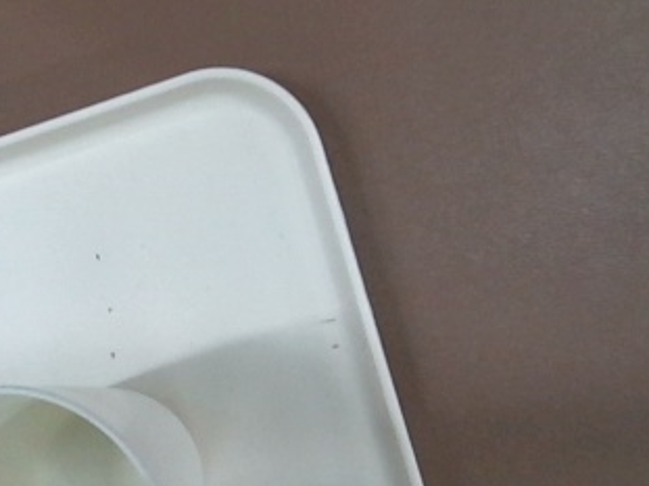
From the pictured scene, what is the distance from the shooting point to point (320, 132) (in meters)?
0.259

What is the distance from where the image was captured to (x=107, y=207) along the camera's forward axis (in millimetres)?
258

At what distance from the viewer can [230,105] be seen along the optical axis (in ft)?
0.842

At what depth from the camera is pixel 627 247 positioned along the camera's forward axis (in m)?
0.252

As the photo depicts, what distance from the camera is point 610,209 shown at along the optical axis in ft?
0.830

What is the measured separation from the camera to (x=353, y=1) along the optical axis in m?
0.261

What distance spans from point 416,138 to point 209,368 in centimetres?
9.7

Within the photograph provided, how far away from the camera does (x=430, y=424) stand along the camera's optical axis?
0.825ft

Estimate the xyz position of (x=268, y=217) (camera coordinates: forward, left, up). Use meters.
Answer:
(0.255, 0.018, 0.008)

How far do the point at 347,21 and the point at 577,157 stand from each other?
0.083 meters

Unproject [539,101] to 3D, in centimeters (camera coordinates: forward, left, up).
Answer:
(25.6, -6.5, 4.3)

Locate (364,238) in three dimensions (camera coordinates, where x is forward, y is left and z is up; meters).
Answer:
(0.256, -0.012, 0.001)

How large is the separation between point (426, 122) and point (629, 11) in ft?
0.227

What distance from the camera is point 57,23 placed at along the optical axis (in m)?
0.266

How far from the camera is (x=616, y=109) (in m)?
0.255

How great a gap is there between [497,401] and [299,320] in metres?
0.065

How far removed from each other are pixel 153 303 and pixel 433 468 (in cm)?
10.1

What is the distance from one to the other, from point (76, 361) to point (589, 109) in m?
0.179
